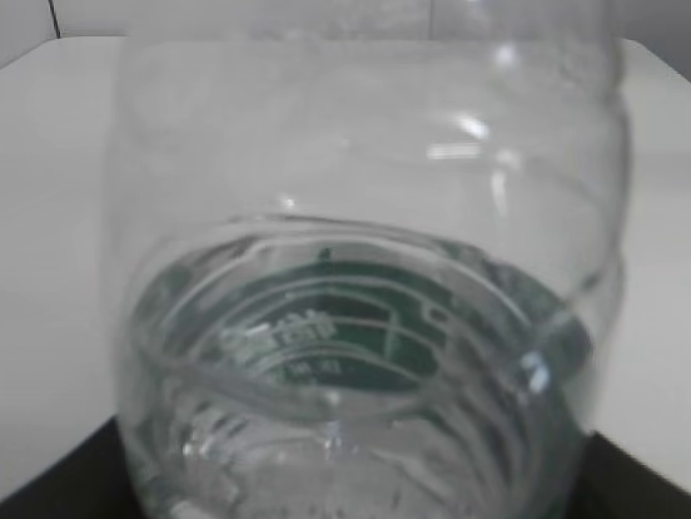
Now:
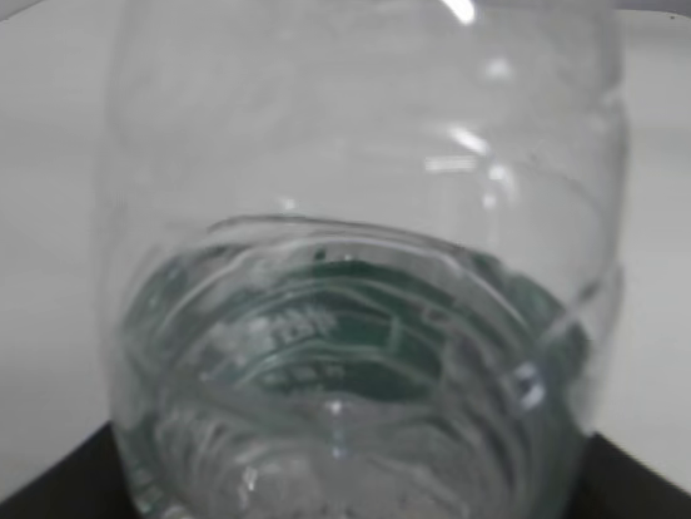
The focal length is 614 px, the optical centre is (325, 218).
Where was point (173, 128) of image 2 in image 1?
[142, 190]
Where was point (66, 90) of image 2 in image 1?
[35, 158]
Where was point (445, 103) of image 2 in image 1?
[403, 145]
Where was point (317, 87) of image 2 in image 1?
[280, 137]
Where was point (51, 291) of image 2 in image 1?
[29, 370]
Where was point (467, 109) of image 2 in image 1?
[425, 150]
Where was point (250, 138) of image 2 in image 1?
[218, 195]
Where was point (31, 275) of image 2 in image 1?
[8, 354]
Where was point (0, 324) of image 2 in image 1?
out of view
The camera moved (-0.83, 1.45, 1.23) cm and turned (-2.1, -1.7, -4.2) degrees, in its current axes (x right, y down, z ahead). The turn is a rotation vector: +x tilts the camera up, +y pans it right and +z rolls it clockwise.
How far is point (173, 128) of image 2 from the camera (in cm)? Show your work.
In image 1: (142, 190)
Lens distortion: small
With the camera's turn undone = (142, 190) rotated by (2.1, 1.7, 4.2) degrees = (165, 155)
Disparity in y = 155 - 128 = 27 px
Pixels from centre = 155 - 218 = -63 px
Depth = (focal length * move down - pixels from centre * move ahead) / disparity = (614 * 1.45 - (-63) * 1.23) / 27 = (890.3 - (-77.49)) / 27 = 967.79 / 27 = 35.8 cm
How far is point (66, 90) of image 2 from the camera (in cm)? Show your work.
In image 1: (35, 158)
Lens distortion: small
With the camera's turn undone = (35, 158) rotated by (2.1, 1.7, 4.2) degrees = (62, 116)
Disparity in y = 116 - 90 = 26 px
Pixels from centre = 116 - 218 = -102 px
Depth = (focal length * move down - pixels from centre * move ahead) / disparity = (614 * 1.45 - (-102) * 1.23) / 26 = (890.3 - (-125.46)) / 26 = 1015.76 / 26 = 39.1 cm
